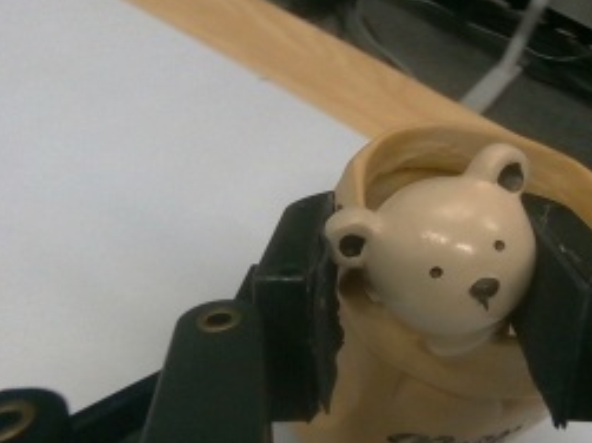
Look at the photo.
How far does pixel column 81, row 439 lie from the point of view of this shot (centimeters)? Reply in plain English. About 6.7 cm from the camera.
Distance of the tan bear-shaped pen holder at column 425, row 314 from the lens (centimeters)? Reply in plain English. The depth is 7.3 cm.
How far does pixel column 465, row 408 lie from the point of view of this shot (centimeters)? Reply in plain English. The depth is 9.0 cm.
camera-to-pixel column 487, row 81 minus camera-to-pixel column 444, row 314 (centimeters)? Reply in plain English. About 139.7 cm further away.
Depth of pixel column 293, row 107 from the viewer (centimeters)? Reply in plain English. 25.2 cm.
